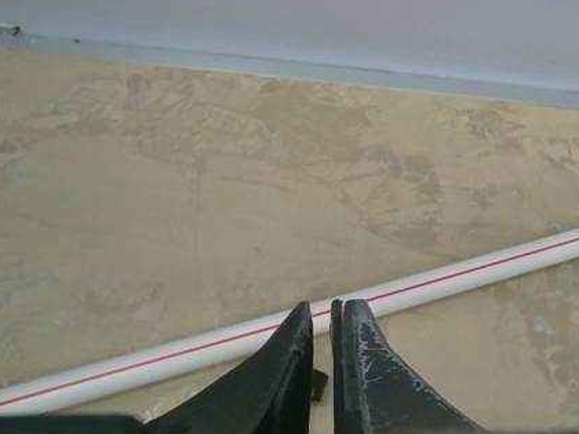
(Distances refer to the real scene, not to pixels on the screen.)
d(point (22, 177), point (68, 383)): 19.4 cm.
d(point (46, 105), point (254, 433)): 55.7 cm.
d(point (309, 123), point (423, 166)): 11.7 cm.
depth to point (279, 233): 52.1 cm.
